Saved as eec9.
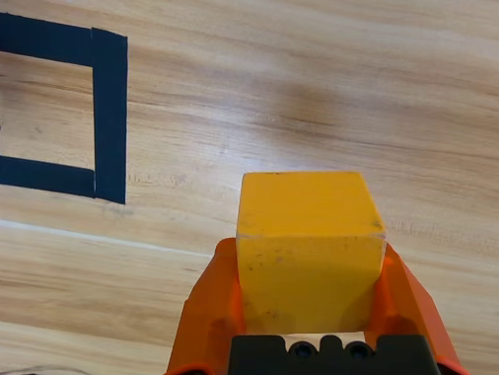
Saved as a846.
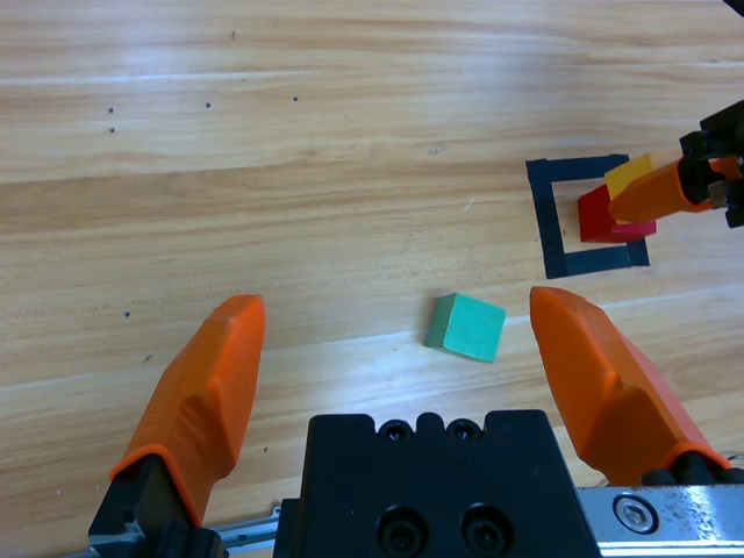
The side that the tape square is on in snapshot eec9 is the left.
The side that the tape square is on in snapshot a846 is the right.
